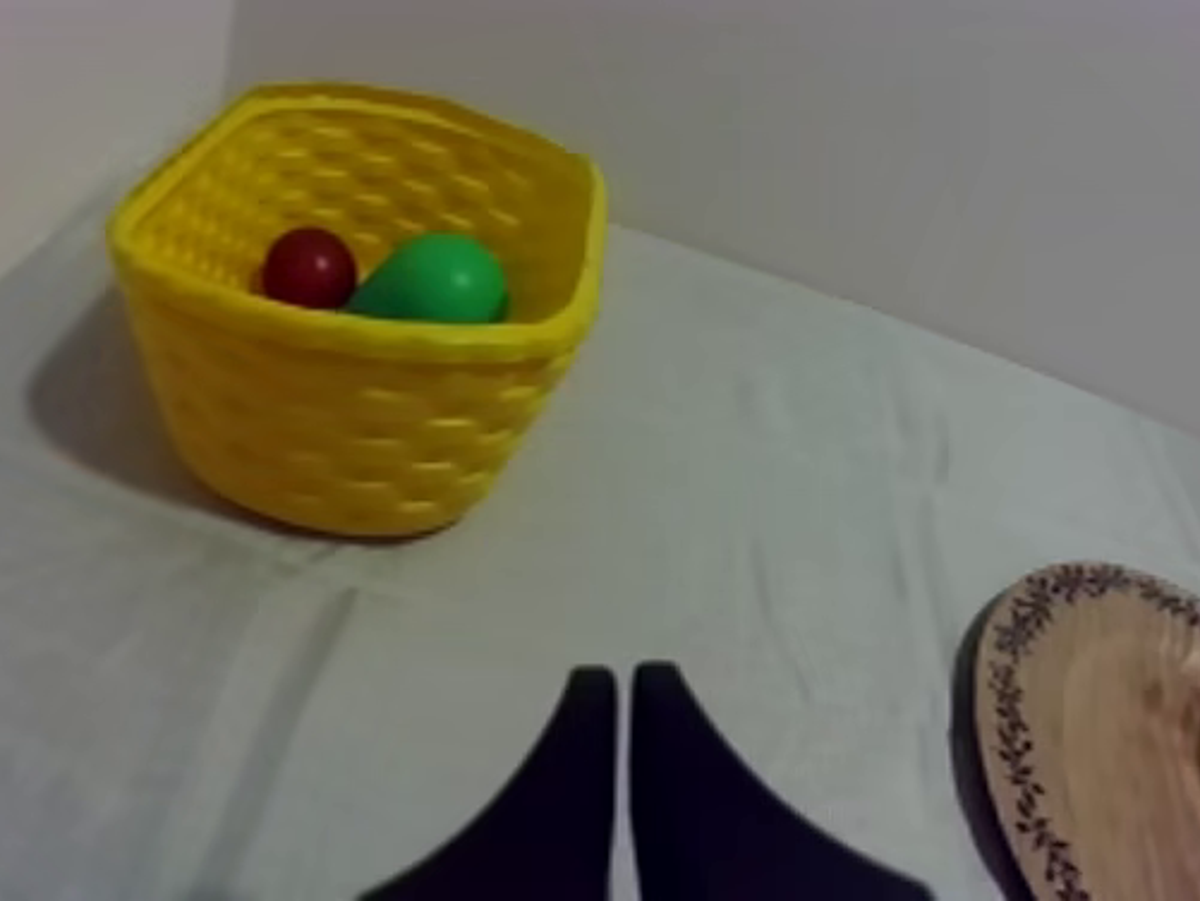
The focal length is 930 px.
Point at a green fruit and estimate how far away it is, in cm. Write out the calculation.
Pixel: (432, 283)
Endpoints: (375, 272), (504, 282)
Size in the image = sqrt((504 - 375)^2 + (282 - 272)^2) = 129 px
Physical size ≈ 6.3 cm
Depth = focal length * physical size / size in the image = 930 * 6.3 / 129 = 45.4 cm
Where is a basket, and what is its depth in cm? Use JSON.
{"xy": [348, 418], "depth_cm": 31.4}
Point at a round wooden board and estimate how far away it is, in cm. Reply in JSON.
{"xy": [1114, 662], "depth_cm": 40.2}
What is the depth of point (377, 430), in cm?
31.9
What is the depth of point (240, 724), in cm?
29.1
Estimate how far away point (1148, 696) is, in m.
0.39
